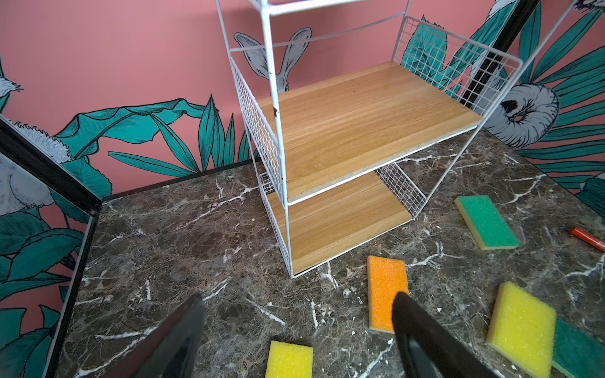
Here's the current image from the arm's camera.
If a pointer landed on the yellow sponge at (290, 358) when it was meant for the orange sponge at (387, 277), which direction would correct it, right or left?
Right.
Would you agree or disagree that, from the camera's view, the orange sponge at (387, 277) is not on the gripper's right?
Disagree.
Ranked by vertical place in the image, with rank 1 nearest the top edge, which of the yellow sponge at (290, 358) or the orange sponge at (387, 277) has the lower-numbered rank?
The orange sponge.
